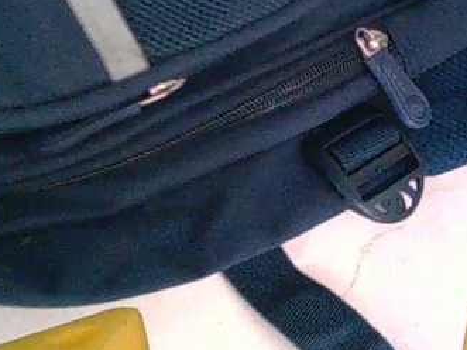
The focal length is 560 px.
Which side should the black buckle at (374, 175) be moved toward, right or left in this photo, to come in line with the gripper?
[A] left
[B] right
[A] left
Which 3D move takes the black buckle at (374, 175) to the dark strap at (339, 342), stated as camera left/right, up/down and forward/back distances?
[A] left by 1.0 cm, down by 6.5 cm, forward by 2.4 cm
[B] left by 1.0 cm, up by 6.5 cm, forward by 2.4 cm
[A] left by 1.0 cm, down by 6.5 cm, forward by 2.4 cm
